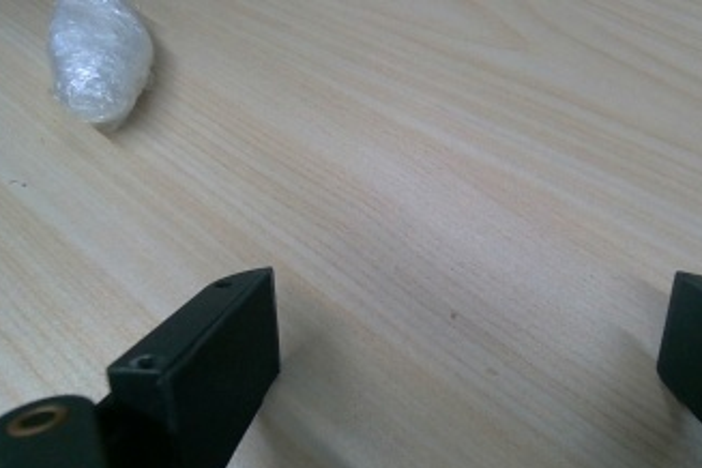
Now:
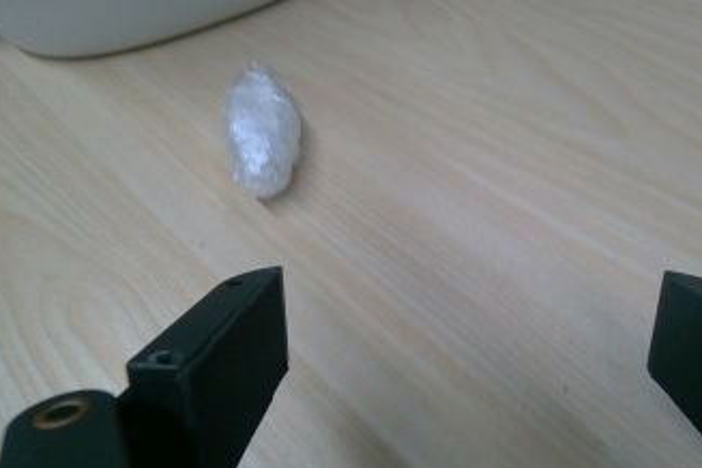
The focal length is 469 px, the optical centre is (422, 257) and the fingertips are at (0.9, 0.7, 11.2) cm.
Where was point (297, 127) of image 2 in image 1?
[146, 48]
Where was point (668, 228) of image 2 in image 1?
[582, 144]
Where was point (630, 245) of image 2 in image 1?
[540, 163]
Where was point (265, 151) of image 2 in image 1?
[94, 66]
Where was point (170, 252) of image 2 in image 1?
out of view
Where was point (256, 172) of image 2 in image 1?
[81, 89]
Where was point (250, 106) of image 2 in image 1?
[78, 17]
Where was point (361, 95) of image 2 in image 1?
[231, 17]
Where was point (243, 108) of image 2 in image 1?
[69, 19]
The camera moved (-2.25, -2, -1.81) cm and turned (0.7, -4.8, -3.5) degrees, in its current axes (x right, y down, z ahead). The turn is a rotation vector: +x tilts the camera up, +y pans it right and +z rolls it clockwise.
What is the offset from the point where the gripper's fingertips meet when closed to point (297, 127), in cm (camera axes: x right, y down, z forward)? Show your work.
In image 1: (146, 48)
Lens distortion: small
Without the rotation = (146, 48) rotated by (-0.7, 4.8, 3.5) degrees = (210, 49)
Disparity in x = 210 - 297 = -87 px
Pixels from centre = 210 - 422 = -212 px
Depth = (focal length * move right - pixels from centre * move ahead) / disparity = (469 * (-2.25) - (-212) * (-1.81)) / (-87) = (-1055.25 - 383.72) / (-87) = -1438.97 / (-87) = 16.5 cm
Right of the camera = (x - centre x) * depth / focal length = (297 - 422) * 16.5 / 469 = -4.4 cm
Down from the camera = (y - centre y) * depth / focal length = (127 - 257) * 16.5 / 469 = -4.6 cm
From the fingertips = (right, down, depth) - fingertips = (-4.4, -4.6, 16.5) - (0.9, 0.7, 11.2) = (-5.3, -5.3, 5.3) cm
Is that point where the fingertips would close? no
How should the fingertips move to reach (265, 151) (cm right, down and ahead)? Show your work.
In image 1: (94, 66)
Lens distortion: small
Without the rotation = (94, 66) rotated by (-0.7, 4.8, 3.5) degrees = (162, 65)
Disparity in x = 162 - 265 = -103 px
Pixels from centre = 162 - 422 = -260 px
Depth = (focal length * move right - pixels from centre * move ahead) / disparity = (469 * (-2.25) - (-260) * (-1.81)) / (-103) = (-1055.25 - 470.6) / (-103) = -1525.85 / (-103) = 14.8 cm
Right of the camera = (x - centre x) * depth / focal length = (265 - 422) * 14.8 / 469 = -5.0 cm
Down from the camera = (y - centre y) * depth / focal length = (151 - 257) * 14.8 / 469 = -3.3 cm
From the fingertips = (right, down, depth) - fingertips = (-5.0, -3.3, 14.8) - (0.9, 0.7, 11.2) = (-5.9, -4.0, 3.6) cm
Is that point where the fingertips would close? no
